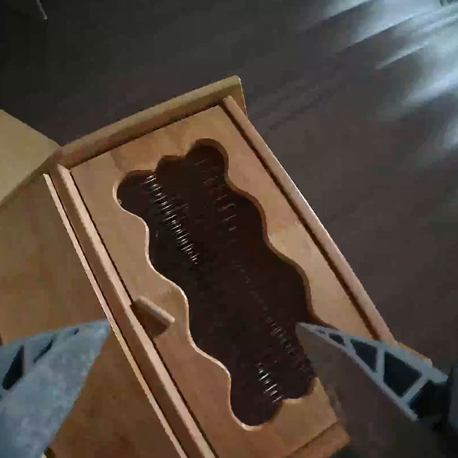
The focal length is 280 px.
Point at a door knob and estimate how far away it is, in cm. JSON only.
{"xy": [153, 315], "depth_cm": 26.1}
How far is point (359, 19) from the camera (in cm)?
113.5
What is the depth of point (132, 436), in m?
0.231
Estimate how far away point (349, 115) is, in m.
1.115
